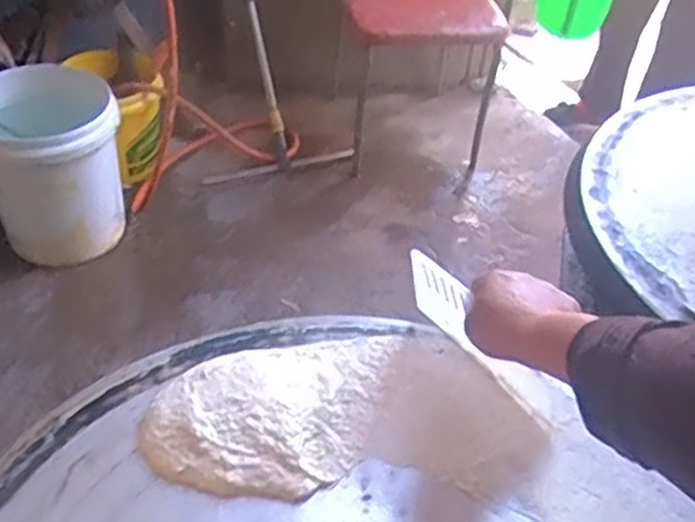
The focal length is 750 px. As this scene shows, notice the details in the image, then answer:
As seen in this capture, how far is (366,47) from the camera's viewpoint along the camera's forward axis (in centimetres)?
201.6

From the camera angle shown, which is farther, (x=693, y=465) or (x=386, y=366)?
(x=386, y=366)

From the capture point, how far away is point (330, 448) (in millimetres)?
612

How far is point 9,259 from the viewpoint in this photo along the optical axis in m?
1.822

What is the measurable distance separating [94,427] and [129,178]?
1.516 metres

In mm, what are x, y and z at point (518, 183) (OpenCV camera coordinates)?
(528, -241, 2303)

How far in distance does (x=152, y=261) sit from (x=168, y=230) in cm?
10.7

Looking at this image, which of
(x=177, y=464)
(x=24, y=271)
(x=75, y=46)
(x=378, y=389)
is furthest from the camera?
(x=75, y=46)

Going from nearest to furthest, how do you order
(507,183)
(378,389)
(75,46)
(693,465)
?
1. (693,465)
2. (378,389)
3. (75,46)
4. (507,183)

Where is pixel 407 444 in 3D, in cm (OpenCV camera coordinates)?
(4.9, 15.1, 62.3)

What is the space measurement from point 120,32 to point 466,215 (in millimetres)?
1099

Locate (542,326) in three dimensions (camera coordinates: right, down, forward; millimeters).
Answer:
(128, 43, 492)

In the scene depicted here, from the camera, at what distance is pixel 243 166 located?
7.049 ft

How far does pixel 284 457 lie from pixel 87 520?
0.150 metres

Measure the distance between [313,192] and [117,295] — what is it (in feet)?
2.190

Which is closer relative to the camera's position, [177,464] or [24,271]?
[177,464]

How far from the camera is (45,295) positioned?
172.4cm

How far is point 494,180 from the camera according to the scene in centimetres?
228.9

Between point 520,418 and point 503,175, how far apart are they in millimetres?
1751

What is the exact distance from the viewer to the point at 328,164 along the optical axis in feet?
7.226

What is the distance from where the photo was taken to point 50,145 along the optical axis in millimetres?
1613

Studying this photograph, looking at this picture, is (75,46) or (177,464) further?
(75,46)

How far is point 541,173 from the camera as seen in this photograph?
2.366 m
